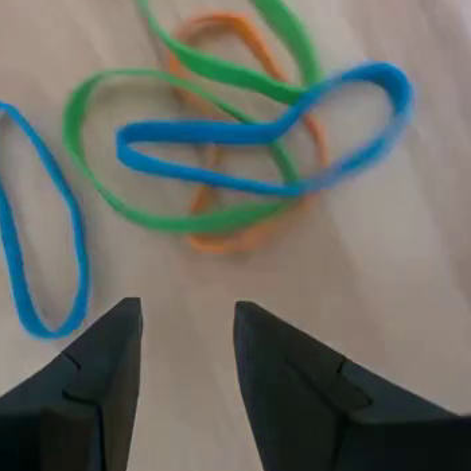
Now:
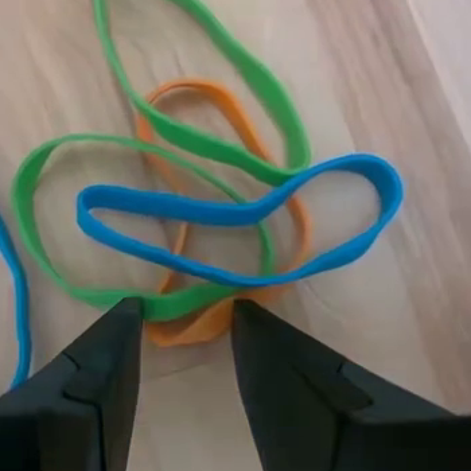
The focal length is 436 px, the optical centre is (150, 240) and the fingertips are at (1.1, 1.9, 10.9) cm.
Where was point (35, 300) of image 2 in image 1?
[90, 225]
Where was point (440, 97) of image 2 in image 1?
[448, 2]
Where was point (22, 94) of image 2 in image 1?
[63, 45]
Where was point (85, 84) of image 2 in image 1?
[118, 28]
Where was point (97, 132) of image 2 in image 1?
[128, 67]
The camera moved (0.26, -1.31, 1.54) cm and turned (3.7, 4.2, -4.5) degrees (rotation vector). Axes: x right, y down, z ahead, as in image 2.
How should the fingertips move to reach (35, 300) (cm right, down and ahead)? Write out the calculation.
In image 1: (90, 225)
Lens distortion: small
Corrected for the turn = (90, 225) rotated by (-3.7, -4.2, 4.5) degrees = (57, 247)
Disparity in y = 247 - 300 = -53 px
Pixels from centre = 247 - 240 = 7 px
Depth = (focal length * move down - pixels from centre * move ahead) / disparity = (436 * (-1.31) - 7 * 1.54) / (-53) = (-571.16 - 10.78) / (-53) = -581.94 / (-53) = 11.0 cm
Right of the camera = (x - centre x) * depth / focal length = (35 - 150) * 11.0 / 436 = -2.9 cm
Down from the camera = (y - centre y) * depth / focal length = (300 - 240) * 11.0 / 436 = 1.5 cm
From the fingertips = (right, down, depth) - fingertips = (-2.9, 1.5, 11.0) - (1.1, 1.9, 10.9) = (-4.0, -0.4, 0.1) cm
If I closed now, would that point be between the fingertips? maybe
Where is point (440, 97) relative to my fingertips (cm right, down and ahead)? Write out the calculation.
In image 1: (448, 2)
Lens distortion: small
Corrected for the turn = (448, 2) rotated by (-3.7, -4.2, 4.5) degrees = (410, 68)
Disparity in x = 410 - 440 = -30 px
Pixels from centre = 410 - 150 = 260 px
Depth = (focal length * move right - pixels from centre * move ahead) / disparity = (436 * 0.26 - 260 * 1.54) / (-30) = (113.36 - 400.4) / (-30) = -287.04 / (-30) = 9.6 cm
Right of the camera = (x - centre x) * depth / focal length = (440 - 150) * 9.6 / 436 = 6.4 cm
Down from the camera = (y - centre y) * depth / focal length = (97 - 240) * 9.6 / 436 = -3.1 cm
From the fingertips = (right, down, depth) - fingertips = (6.4, -3.1, 9.6) - (1.1, 1.9, 10.9) = (5.3, -5.0, -1.3) cm
If I closed now, would that point be between the fingertips? no
